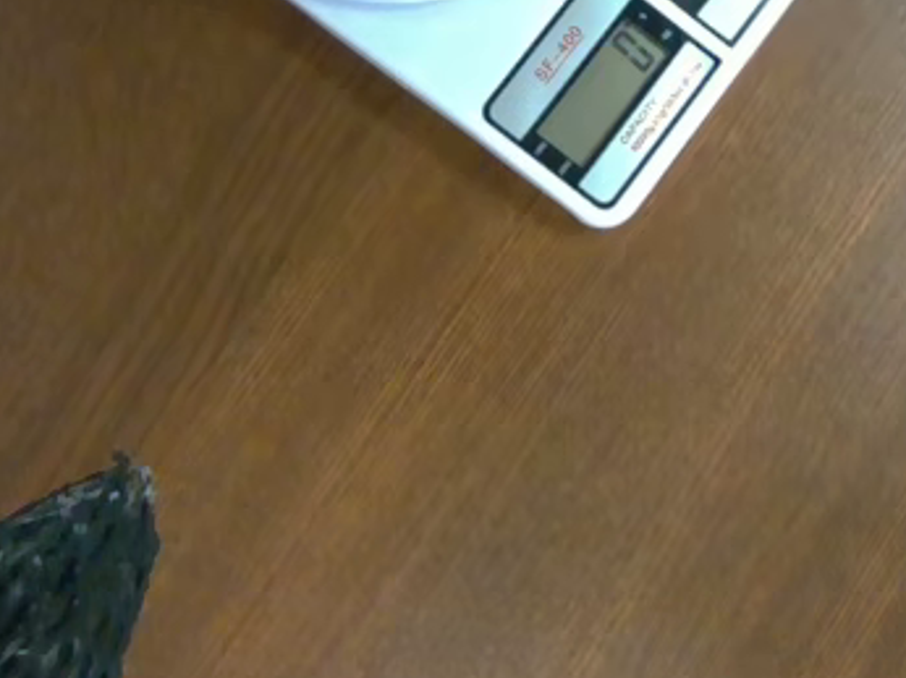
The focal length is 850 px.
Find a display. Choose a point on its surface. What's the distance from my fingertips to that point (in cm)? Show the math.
Where the fingertips would meet: pixel (555, 527), depth ~ 9.5 cm
Display: pixel (629, 56), depth ~ 29.6 cm
Ahead = object depth - fingertip depth = 29.6 - 9.5 = 20.1 cm
Right of the fingertips ~ 2.4 cm
Down from the fingertips ~ -9.3 cm
Straight-line distance = sqrt(ahead**2 + right**2 + down**2) = sqrt(20.1**2 + 2.4**2 + (-9.3)**2) = 22.3 cm
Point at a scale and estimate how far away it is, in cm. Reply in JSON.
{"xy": [566, 6], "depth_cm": 29.5}
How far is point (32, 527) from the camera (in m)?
0.076
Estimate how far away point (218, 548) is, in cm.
29.2
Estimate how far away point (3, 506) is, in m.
0.294
